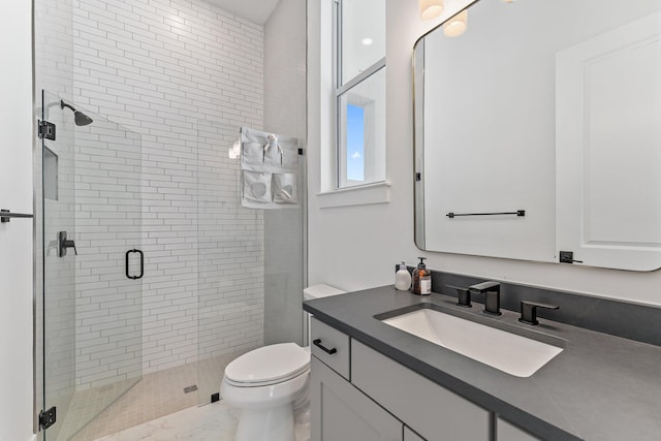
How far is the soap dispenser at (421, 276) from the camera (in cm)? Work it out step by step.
Opposite edges: (421, 256), (421, 295)
Actual size ≈ 16.9 cm
Apparent size = 295 − 256 = 39 px
Focal length ≈ 280 px
Distance = focal length × actual size / apparent size = 280 × 16.9 / 39 = 121.3 cm
